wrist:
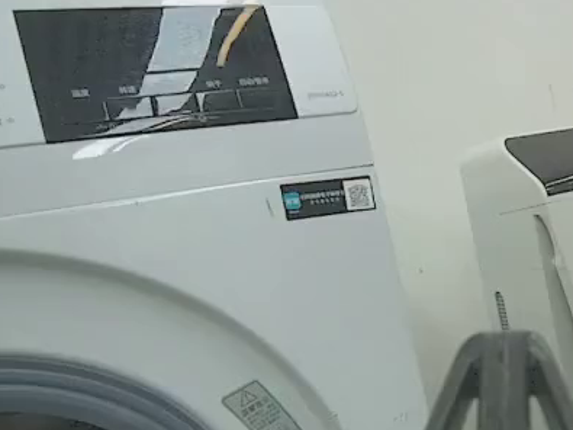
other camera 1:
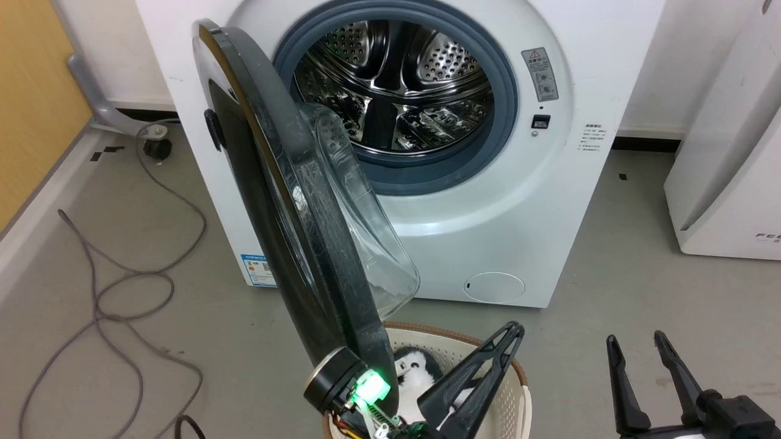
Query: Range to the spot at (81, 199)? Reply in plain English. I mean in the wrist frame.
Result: The spot at (81, 199) is at a depth of 19.0 inches.
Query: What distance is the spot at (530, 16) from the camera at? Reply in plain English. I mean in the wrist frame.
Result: Measured from the camera, the spot at (530, 16) is 46.5 inches away.
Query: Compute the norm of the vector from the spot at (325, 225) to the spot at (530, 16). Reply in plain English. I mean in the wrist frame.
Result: As the crow flies, the spot at (325, 225) to the spot at (530, 16) is 33.1 inches.
